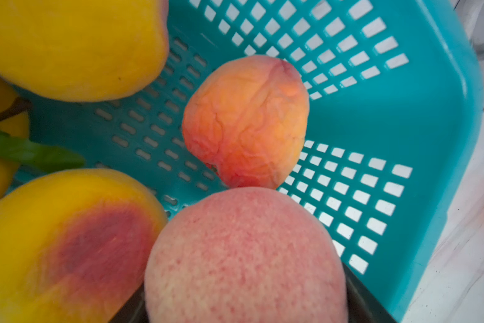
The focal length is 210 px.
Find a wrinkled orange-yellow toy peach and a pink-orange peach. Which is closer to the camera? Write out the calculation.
Wrinkled orange-yellow toy peach: at (247, 108), depth ≈ 9.0 cm
Pink-orange peach: at (210, 269), depth ≈ 6.1 cm
Comparison: 6.1 < 9.0
Answer: pink-orange peach
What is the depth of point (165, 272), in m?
0.064
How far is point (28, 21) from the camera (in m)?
0.064
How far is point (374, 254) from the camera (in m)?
0.107
